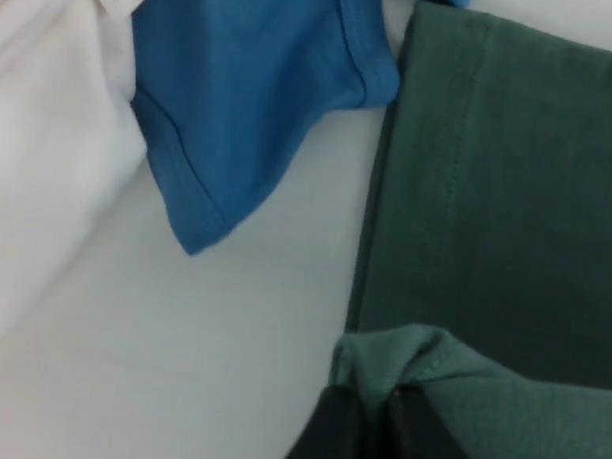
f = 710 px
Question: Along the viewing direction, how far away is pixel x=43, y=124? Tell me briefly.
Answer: Roughly 18.8 cm from the viewpoint.

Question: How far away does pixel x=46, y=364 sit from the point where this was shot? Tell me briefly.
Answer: Estimated at 23.0 cm.

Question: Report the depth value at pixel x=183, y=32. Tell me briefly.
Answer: Close to 19.4 cm.

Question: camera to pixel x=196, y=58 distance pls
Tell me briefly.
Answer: Looks like 19.5 cm.

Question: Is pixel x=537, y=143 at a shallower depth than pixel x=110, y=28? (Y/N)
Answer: N

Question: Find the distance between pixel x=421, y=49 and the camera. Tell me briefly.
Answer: Around 22.1 cm.

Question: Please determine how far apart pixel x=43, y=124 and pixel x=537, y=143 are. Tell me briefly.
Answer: Estimated: 14.1 cm.

